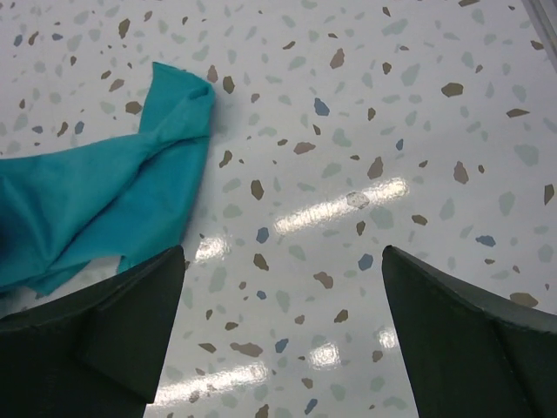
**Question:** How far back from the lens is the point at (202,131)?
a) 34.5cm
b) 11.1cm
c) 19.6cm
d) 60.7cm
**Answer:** a

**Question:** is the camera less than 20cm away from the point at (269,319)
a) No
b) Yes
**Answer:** a

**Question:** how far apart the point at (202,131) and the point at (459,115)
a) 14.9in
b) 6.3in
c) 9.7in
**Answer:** c

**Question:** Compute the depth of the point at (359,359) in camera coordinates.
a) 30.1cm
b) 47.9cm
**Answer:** a

